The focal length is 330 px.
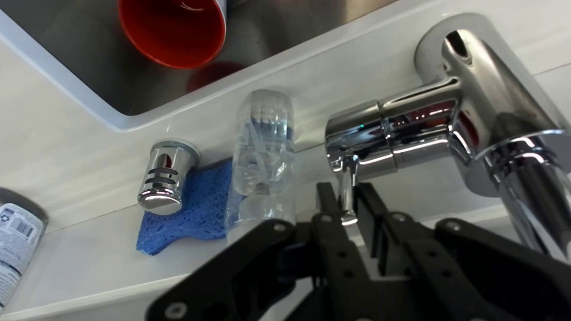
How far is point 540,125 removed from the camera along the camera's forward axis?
152mm

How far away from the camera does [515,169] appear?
15.6 centimetres

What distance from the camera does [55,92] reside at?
0.256 meters

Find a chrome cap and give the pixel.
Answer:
[165,179]

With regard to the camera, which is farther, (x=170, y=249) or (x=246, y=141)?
(x=170, y=249)

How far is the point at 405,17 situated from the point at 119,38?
28.0cm

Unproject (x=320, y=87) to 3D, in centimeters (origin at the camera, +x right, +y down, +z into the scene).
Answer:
(2.5, -5.8, 25.3)

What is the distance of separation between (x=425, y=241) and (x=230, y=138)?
21.8 cm

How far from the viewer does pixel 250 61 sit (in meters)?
0.288

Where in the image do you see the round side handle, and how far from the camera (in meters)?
(356, 134), 0.197 meters

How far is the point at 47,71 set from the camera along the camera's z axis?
0.246 m

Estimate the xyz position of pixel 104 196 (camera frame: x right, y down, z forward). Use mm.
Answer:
(-203, 38, 363)

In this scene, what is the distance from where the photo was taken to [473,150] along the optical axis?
0.548 ft

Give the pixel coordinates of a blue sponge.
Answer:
(205,200)

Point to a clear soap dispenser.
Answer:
[263, 152]

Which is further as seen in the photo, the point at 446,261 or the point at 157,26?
the point at 157,26

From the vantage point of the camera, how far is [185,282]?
0.093 meters

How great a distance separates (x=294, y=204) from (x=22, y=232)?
31.9 cm

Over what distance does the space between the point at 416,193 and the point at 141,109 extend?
0.820 feet

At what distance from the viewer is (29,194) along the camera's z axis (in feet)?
1.178

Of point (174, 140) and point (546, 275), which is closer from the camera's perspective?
point (546, 275)
